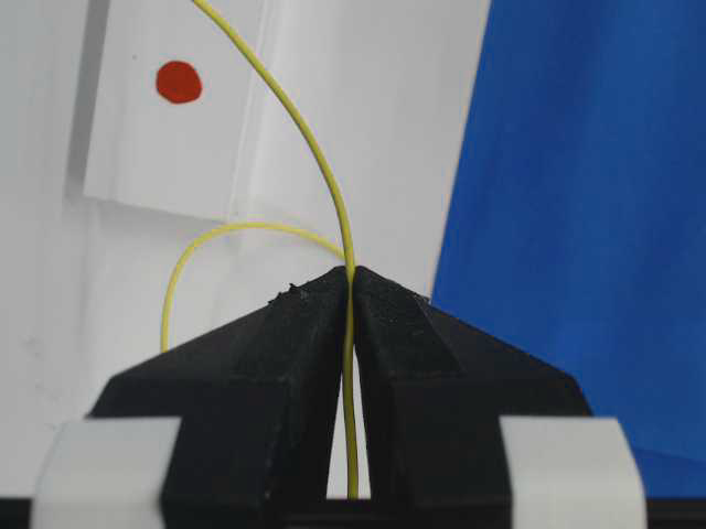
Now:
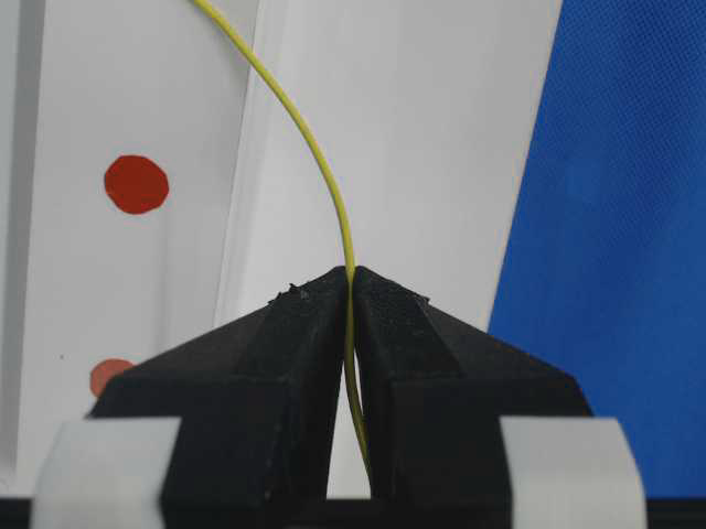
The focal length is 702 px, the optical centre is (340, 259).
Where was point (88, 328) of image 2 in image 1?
[157, 34]
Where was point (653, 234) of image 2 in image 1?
[601, 0]
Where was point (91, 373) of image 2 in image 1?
[156, 73]
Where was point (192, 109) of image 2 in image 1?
out of view
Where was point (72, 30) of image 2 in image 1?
out of view
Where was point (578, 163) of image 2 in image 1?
out of view
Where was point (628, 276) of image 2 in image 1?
[583, 36]
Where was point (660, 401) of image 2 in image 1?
[614, 149]
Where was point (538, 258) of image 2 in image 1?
[512, 19]
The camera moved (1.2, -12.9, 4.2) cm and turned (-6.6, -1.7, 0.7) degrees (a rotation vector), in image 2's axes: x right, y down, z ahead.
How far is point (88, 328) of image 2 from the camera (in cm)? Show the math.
In image 1: (157, 34)
Lens distortion: small
With the camera's turn undone = (157, 34) rotated by (6.6, 1.7, -0.7) degrees = (168, -55)
Shift in y = -55 − 328 = -383 px
Pixels from centre = -55 − 259 = -314 px
Depth = (focal length × move down − pixels from centre × move ahead) ÷ shift = (702 × (-12.9) − (-314) × 4.2) ÷ (-383) = (-9055.8 − (-1318.8)) ÷ (-383) = -7737 ÷ (-383) = 20.2 cm
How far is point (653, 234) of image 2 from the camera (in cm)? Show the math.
In image 1: (601, 0)
Lens distortion: small
With the camera's turn undone = (601, 0) rotated by (6.6, 1.7, -0.7) degrees = (635, -104)
Shift in y = -104 − 234 = -338 px
Pixels from centre = -104 − 259 = -363 px
Depth = (focal length × move down − pixels from centre × move ahead) ÷ shift = (702 × (-12.9) − (-363) × 4.2) ÷ (-338) = (-9055.8 − (-1524.6)) ÷ (-338) = -7531.2 ÷ (-338) = 22.3 cm
